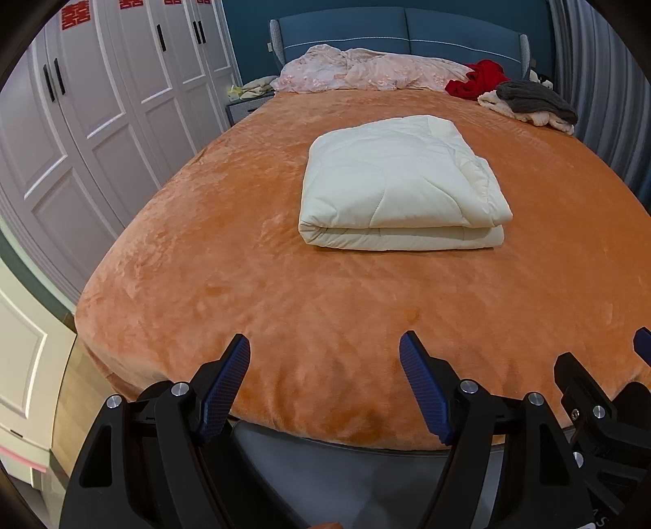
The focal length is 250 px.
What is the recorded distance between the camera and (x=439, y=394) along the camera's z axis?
71mm

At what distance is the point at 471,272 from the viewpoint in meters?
0.271

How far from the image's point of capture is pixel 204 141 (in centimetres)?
147.1

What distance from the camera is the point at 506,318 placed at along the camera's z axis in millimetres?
223

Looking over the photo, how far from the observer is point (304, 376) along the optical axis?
22.6cm

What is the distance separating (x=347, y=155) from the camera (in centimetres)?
30.7

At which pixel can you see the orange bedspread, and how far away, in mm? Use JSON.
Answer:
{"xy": [284, 293], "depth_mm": 289}

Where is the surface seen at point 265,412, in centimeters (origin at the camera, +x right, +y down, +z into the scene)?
(-5.9, 13.7, 21.4)

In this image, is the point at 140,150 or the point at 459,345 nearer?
the point at 459,345

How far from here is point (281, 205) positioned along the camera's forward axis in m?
0.412

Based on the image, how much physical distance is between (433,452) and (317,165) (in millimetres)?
374

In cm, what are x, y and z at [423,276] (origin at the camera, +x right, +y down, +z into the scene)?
(11.3, 0.5, 27.7)

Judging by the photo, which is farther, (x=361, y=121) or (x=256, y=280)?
(x=361, y=121)

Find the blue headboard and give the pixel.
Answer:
(399, 32)

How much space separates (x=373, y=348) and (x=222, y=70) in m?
2.269

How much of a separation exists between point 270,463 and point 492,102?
144.8 cm

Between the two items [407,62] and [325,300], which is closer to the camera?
[325,300]

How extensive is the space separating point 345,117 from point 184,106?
1.220 m

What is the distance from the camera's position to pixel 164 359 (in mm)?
242
